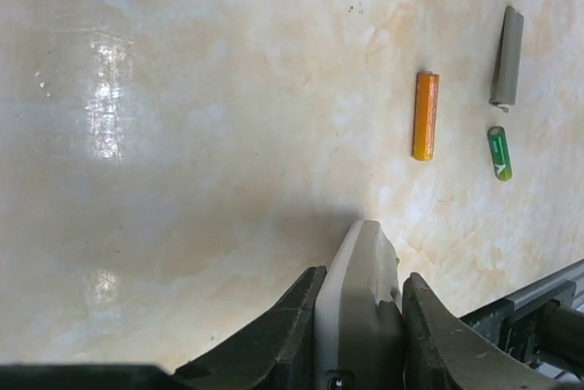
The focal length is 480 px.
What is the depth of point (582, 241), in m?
0.58
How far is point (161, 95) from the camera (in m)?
0.14
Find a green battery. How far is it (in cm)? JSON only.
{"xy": [495, 133], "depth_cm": 30.9}
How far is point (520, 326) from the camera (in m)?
0.44
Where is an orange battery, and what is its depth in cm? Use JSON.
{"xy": [426, 88], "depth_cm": 23.4}
